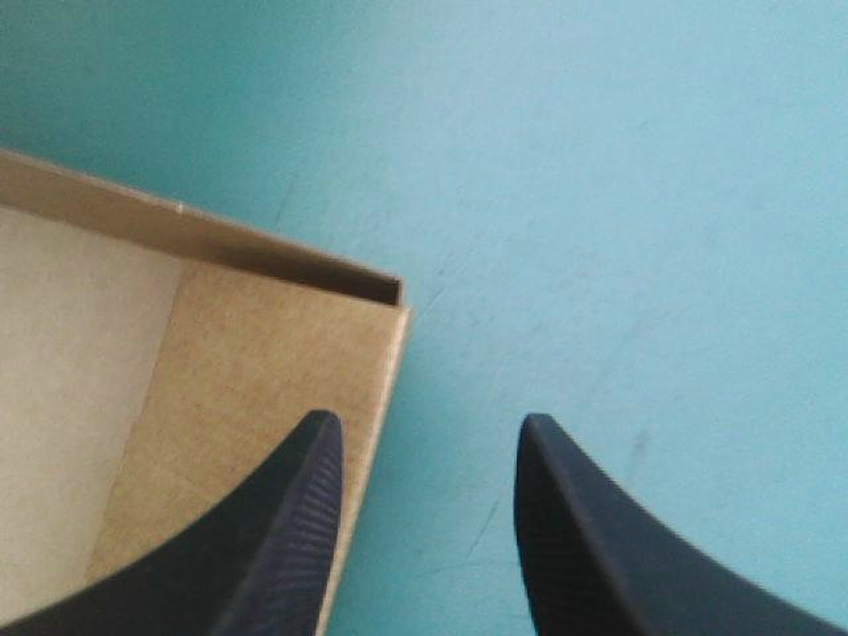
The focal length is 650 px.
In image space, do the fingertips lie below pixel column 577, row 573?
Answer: no
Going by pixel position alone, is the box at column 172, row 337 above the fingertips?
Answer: yes
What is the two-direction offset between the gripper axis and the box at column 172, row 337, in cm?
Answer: left: 11 cm, down: 5 cm
